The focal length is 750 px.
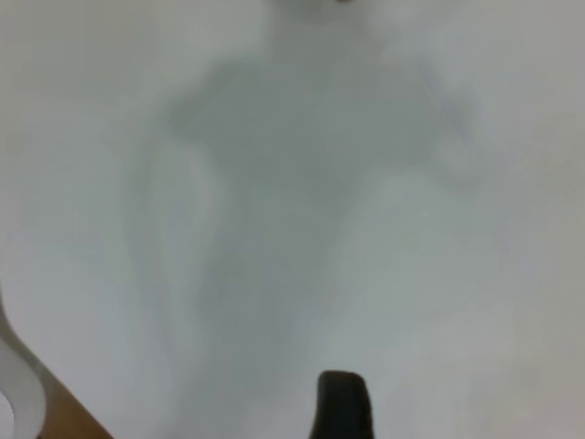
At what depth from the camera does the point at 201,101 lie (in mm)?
411

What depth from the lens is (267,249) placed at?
17.32 inches

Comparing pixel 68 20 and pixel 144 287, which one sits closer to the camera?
pixel 68 20

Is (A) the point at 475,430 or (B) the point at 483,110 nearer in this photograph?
(B) the point at 483,110

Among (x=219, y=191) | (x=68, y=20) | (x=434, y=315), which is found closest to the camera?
(x=68, y=20)

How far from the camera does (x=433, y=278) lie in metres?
0.46

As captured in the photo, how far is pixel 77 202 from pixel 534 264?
0.27 m

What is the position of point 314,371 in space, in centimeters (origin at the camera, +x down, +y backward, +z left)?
(9.4, -46.6, -1.3)

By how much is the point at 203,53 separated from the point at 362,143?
101 mm

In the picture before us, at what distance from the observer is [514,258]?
0.46 m

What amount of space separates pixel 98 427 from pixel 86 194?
157 mm

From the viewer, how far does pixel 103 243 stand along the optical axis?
1.402 feet

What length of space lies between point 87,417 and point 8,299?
96mm

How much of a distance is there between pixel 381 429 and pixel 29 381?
21.9 cm

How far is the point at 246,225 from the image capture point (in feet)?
1.42

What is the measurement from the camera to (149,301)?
0.44m

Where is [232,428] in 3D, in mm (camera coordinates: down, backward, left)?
(130, -470, 38)

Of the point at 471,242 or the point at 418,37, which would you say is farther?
the point at 471,242

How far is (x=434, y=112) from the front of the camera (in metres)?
0.43

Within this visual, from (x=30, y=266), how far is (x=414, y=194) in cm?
22.5

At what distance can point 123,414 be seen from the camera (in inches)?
18.05

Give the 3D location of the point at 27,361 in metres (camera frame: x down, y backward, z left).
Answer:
(0.084, -0.443, 0.157)

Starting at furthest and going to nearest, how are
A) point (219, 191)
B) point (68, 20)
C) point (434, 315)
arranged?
1. point (434, 315)
2. point (219, 191)
3. point (68, 20)
